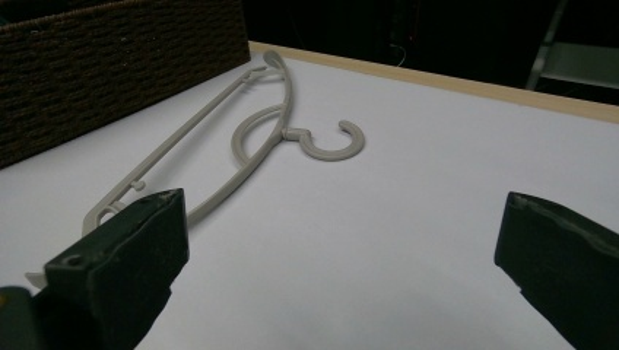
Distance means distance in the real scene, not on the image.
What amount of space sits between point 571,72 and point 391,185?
1417mm

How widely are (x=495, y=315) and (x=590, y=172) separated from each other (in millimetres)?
169

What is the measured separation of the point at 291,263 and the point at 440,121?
0.227 metres

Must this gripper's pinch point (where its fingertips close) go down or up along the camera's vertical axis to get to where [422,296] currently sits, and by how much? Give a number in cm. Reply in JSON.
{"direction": "down", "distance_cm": 6.4}

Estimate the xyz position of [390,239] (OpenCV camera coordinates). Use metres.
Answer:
(0.058, 0.045, 0.223)

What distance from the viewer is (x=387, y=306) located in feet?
0.607

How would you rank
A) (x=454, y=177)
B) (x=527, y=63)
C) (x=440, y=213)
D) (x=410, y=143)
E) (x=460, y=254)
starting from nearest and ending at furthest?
(x=460, y=254) → (x=440, y=213) → (x=454, y=177) → (x=410, y=143) → (x=527, y=63)

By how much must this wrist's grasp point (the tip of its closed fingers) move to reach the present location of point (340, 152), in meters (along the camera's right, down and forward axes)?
(0.022, -0.031, 0.190)

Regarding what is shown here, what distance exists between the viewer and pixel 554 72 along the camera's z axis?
1255 millimetres

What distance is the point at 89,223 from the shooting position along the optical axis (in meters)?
0.237

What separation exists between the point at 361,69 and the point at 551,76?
3.890ft

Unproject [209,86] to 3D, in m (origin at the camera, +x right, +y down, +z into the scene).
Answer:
(-0.144, -0.131, 0.463)

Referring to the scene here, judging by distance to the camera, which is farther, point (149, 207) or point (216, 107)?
point (216, 107)

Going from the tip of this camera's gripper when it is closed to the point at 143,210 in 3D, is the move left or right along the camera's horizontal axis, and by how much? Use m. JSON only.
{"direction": "left", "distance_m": 0.049}

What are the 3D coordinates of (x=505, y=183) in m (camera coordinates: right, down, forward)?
(0.161, 0.006, 0.256)

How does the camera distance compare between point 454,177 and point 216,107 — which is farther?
point 216,107

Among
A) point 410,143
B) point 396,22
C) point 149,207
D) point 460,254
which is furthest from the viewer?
point 396,22

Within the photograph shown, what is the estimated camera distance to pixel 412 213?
240 mm

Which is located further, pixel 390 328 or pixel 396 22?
pixel 396 22

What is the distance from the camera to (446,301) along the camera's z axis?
0.185 metres

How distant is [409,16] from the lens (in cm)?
143.3

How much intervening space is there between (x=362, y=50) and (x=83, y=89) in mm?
1376

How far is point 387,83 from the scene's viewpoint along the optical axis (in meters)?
0.421

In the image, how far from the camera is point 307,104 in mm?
393

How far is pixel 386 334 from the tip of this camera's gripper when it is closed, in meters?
0.105

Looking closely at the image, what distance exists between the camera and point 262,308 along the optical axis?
0.629 feet

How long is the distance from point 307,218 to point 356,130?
12.2 cm
